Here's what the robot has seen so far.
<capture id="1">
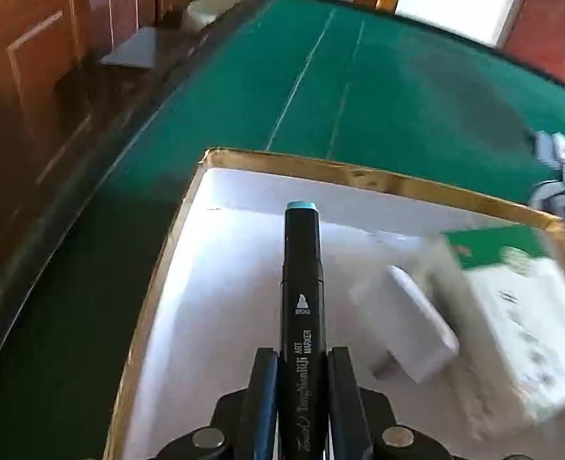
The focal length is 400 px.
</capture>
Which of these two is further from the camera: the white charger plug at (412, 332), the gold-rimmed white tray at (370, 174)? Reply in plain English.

That's the gold-rimmed white tray.

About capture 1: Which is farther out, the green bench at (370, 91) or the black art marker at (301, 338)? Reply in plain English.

Looks like the green bench.

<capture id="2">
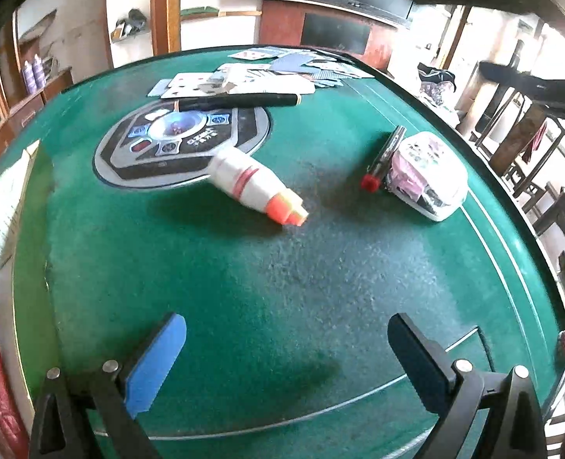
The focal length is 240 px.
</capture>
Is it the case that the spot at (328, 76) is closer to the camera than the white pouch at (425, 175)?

no

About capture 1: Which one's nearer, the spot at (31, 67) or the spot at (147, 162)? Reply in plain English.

The closer one is the spot at (147, 162).

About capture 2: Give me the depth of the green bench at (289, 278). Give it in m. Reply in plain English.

Somewhere near 0.134 m.

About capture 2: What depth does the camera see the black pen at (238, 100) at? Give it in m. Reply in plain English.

Looks like 0.240 m.

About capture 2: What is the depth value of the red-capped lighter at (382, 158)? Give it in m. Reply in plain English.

Roughly 0.190 m from the viewpoint.

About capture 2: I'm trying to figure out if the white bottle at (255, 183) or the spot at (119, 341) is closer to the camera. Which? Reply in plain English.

The spot at (119, 341) is nearer.

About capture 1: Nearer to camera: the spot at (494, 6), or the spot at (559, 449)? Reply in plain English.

The spot at (559, 449).

